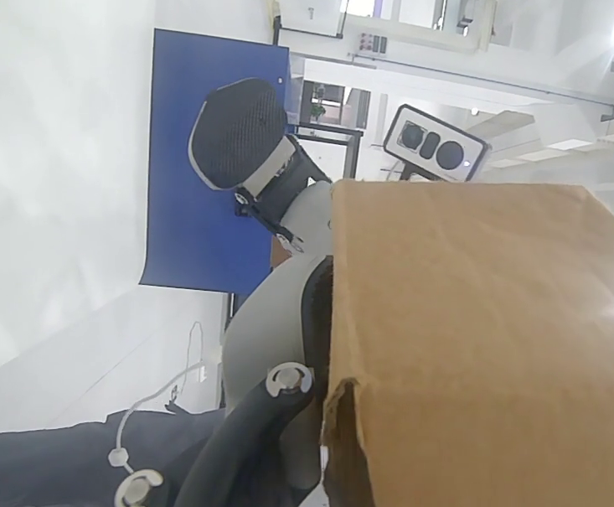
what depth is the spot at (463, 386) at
roughly 63 millimeters
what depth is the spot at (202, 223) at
roughly 655 millimeters
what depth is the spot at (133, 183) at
roughly 545 millimeters
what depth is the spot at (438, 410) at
roughly 61 millimeters
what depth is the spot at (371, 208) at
roughly 110 millimeters
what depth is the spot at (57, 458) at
roughly 824 millimeters
